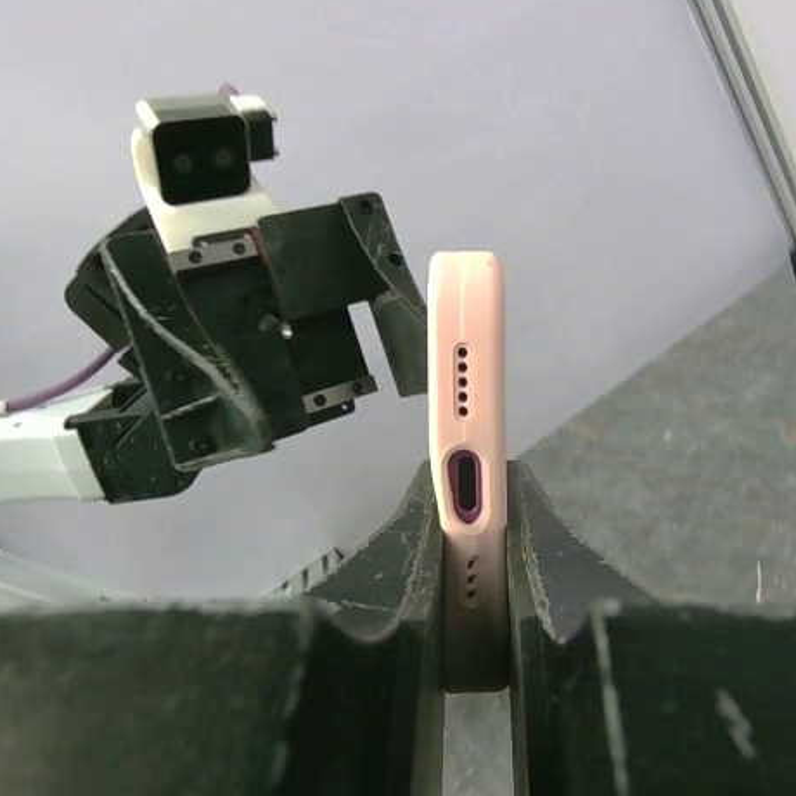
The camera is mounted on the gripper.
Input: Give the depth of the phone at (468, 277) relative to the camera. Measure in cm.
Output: About 10.5 cm.
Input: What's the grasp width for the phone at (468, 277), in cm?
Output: About 1.2 cm.
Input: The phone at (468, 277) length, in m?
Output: About 0.069 m.
